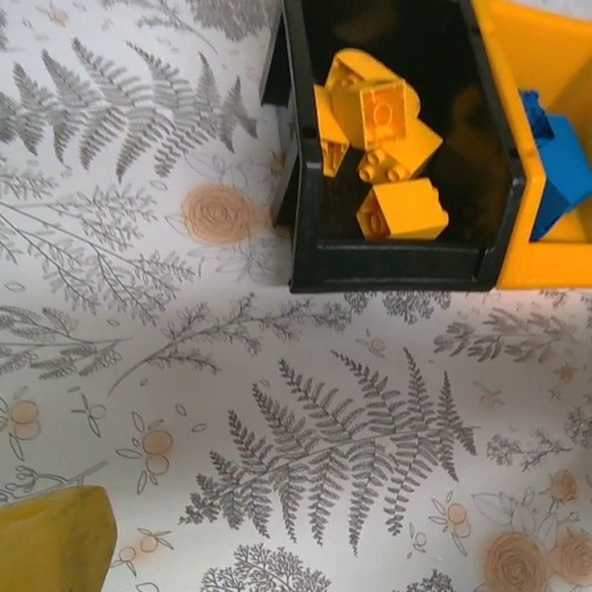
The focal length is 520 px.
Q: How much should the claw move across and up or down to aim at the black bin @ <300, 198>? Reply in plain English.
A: Roughly 2.9 cm to the left and 1.8 cm up.
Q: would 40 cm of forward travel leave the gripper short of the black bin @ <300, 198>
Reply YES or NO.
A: NO.
